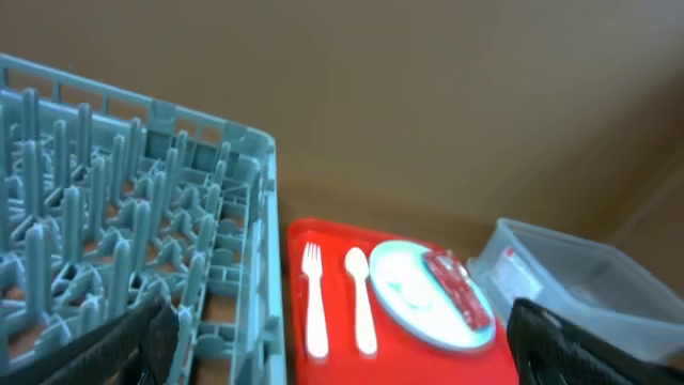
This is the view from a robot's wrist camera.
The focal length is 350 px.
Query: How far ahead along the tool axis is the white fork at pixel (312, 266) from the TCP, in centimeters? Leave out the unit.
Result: 27.8
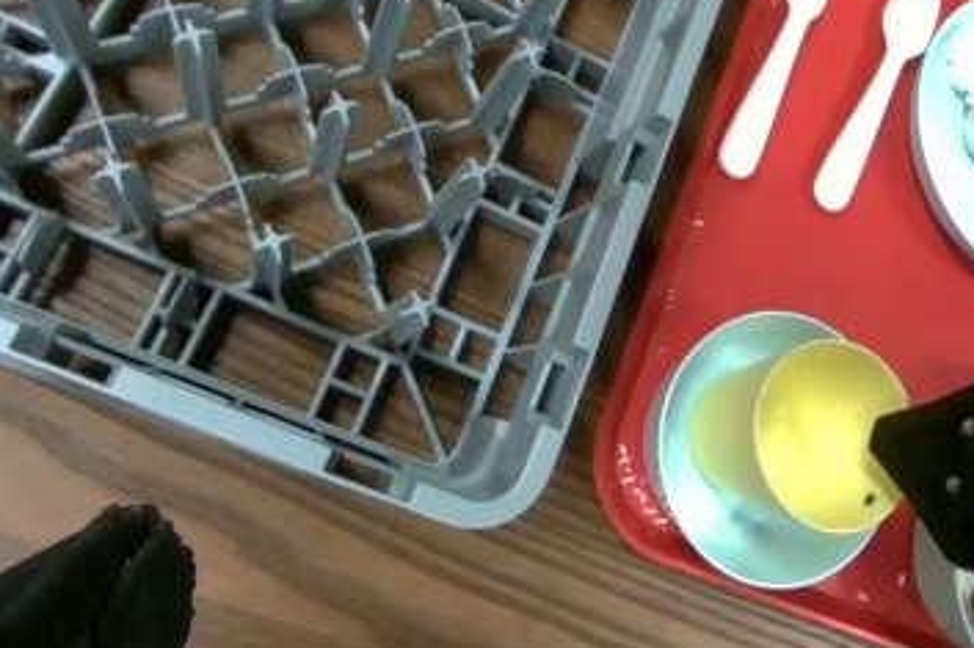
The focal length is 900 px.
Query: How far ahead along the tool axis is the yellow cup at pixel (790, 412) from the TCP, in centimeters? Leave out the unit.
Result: 21.4
